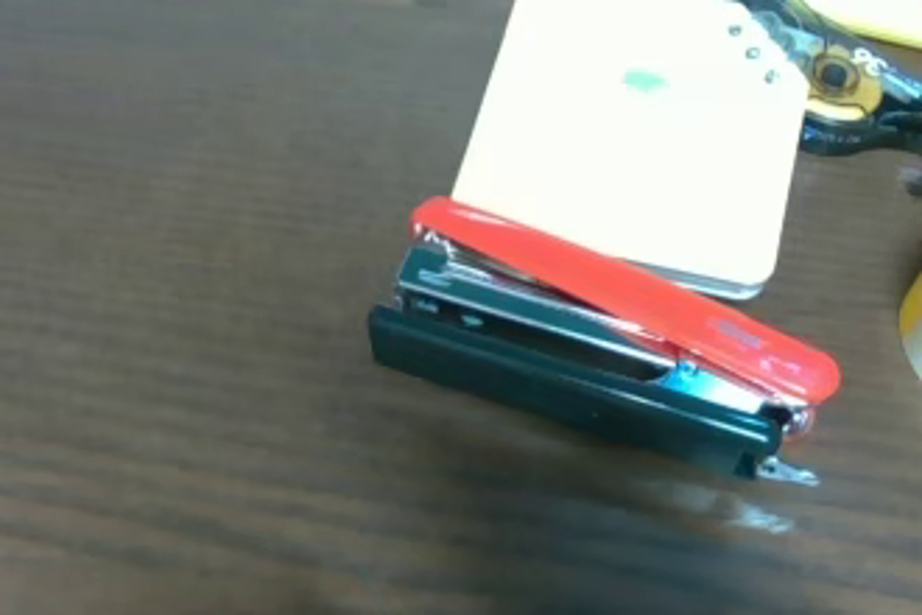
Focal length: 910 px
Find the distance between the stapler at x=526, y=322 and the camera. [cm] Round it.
Approximately 20 cm.

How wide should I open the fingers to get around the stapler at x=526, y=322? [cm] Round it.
It's about 4 cm across.

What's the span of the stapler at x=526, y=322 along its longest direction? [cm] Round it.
Roughly 9 cm at its longest.

